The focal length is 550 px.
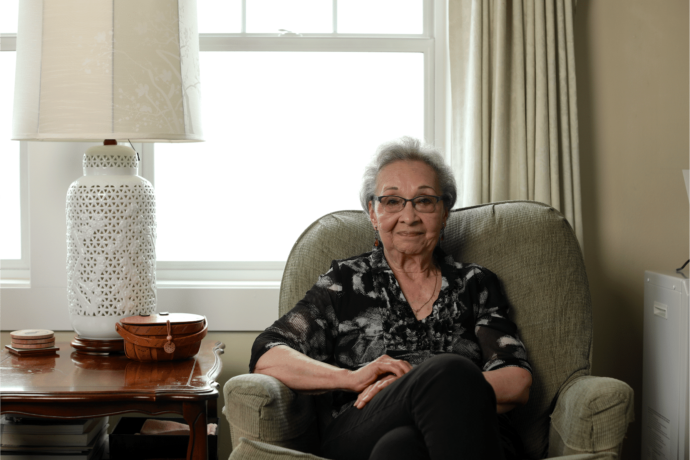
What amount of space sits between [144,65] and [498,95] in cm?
122

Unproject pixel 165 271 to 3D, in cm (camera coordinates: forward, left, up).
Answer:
(232, 76, -17)

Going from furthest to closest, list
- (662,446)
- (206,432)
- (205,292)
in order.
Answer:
1. (205,292)
2. (662,446)
3. (206,432)

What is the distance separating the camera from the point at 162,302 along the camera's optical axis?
2.16 meters

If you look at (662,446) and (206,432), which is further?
(662,446)

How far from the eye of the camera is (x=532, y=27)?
2014 mm

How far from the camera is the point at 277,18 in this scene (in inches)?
91.0

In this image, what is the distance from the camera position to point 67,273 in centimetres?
175

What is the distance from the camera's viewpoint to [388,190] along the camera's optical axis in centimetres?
160

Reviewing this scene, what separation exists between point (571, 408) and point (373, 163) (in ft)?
2.83

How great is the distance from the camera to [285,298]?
67.4 inches

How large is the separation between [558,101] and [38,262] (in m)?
2.05

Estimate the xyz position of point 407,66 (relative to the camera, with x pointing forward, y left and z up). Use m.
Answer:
(2.33, -0.26, 0.69)

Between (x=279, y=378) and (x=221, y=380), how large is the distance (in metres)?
0.87

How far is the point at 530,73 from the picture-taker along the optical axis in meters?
2.01

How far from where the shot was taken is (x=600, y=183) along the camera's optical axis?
219cm

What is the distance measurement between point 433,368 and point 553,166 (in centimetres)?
115

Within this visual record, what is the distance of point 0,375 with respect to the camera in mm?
1504

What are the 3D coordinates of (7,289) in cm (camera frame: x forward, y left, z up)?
(208, 127, -22)

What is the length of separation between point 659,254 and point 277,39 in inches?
69.7

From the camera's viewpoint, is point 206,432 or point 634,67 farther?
point 634,67

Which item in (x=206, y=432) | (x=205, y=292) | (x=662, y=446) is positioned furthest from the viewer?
(x=205, y=292)
